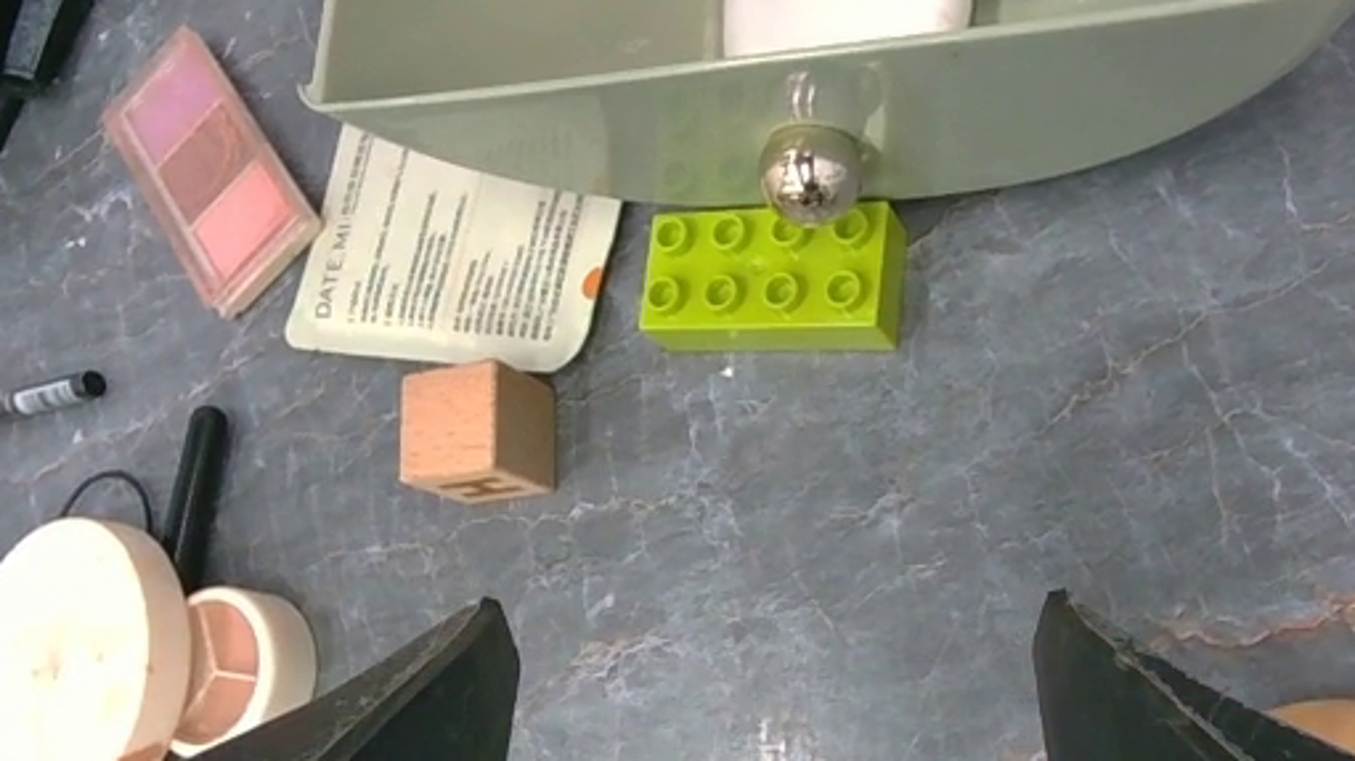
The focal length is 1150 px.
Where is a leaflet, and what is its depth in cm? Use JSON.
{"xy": [454, 271], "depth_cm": 33.7}
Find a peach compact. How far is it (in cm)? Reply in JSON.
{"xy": [64, 669], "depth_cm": 32.7}
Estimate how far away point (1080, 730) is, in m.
0.13
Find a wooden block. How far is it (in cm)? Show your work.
Location: (475, 430)
Edges: (399, 432), (555, 432)
Size in the image = 555 - 399 = 156 px
Real size ≈ 4.0 cm
Depth = focal length · real size / size in the image = 1150 · 4.0 / 156 = 29.5 cm
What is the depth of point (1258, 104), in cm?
26.8
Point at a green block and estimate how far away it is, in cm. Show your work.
Location: (772, 277)
Edges: (645, 277), (905, 277)
Size in the image = 905 - 645 = 260 px
Real size ≈ 6.5 cm
Depth = focal length · real size / size in the image = 1150 · 6.5 / 260 = 28.8 cm
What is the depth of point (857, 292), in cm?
26.9
